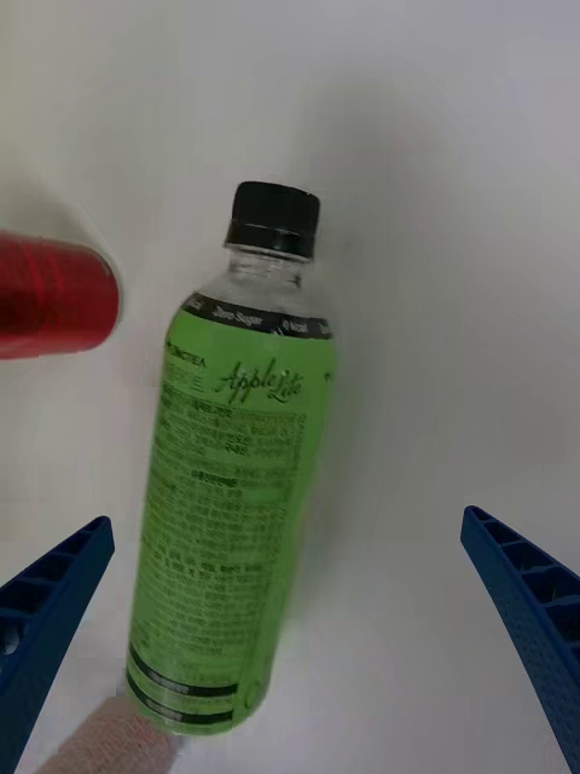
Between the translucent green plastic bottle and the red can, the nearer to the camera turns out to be the translucent green plastic bottle.
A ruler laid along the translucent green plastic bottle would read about 20.0cm.
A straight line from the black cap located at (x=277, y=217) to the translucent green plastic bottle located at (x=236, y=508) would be 9.8cm long.
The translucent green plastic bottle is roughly 5.8cm across.
